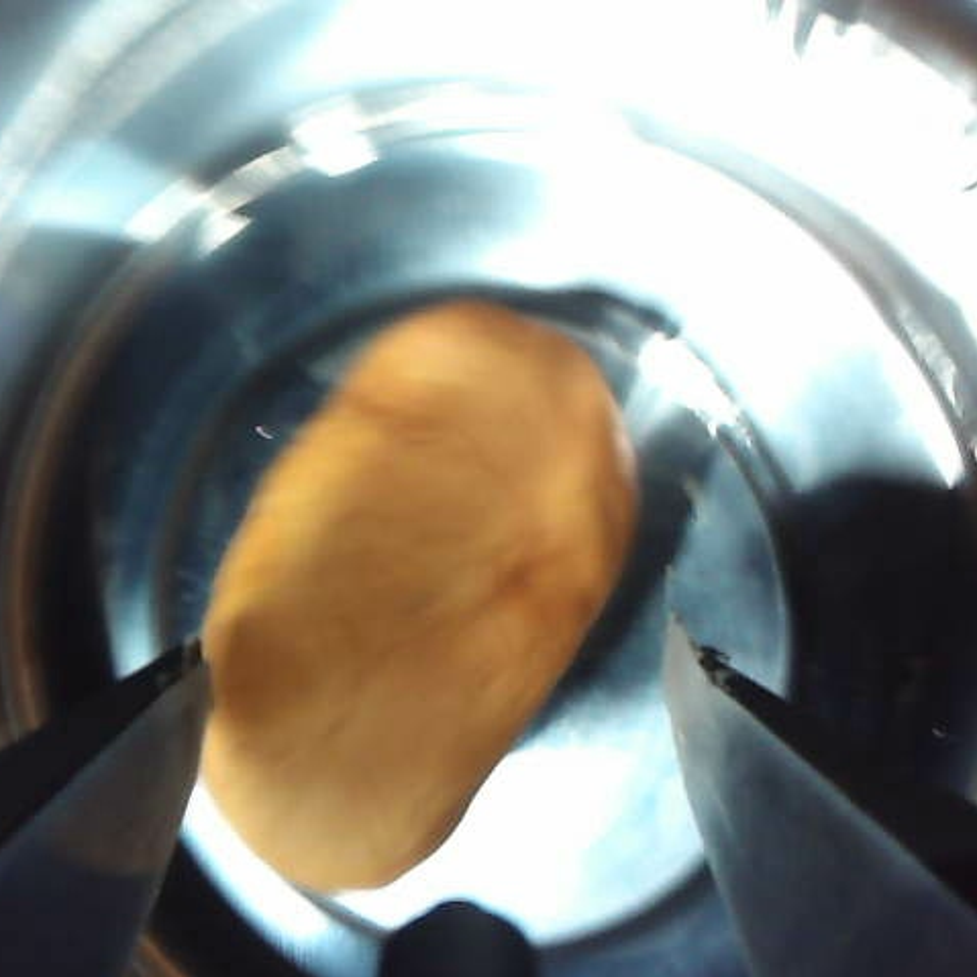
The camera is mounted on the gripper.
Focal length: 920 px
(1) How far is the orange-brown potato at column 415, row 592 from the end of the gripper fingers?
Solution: The orange-brown potato at column 415, row 592 lies roughly 0.7 inches from the fingertips.
